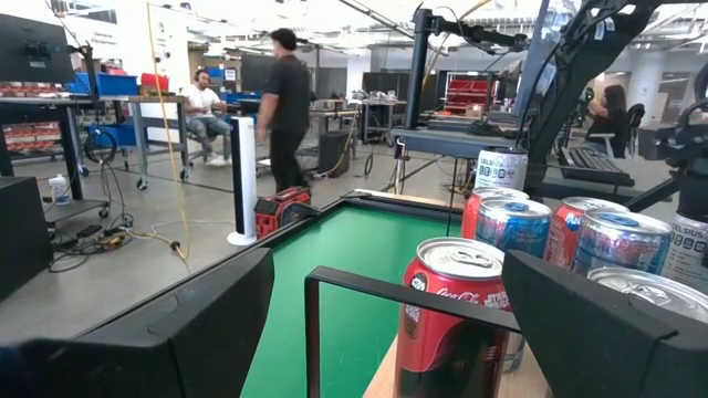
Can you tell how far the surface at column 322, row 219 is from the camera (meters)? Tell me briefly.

Depth: 0.77 m.

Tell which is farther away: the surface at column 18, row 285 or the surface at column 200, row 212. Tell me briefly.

The surface at column 200, row 212.

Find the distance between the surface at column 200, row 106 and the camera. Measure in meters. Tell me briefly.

Approximately 3.93 m.

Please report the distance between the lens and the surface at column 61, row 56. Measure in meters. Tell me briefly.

Maybe 2.37 m.

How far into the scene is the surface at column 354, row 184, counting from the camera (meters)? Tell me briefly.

3.75 m.

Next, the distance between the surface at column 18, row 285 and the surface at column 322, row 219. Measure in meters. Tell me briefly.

Roughly 1.89 m.

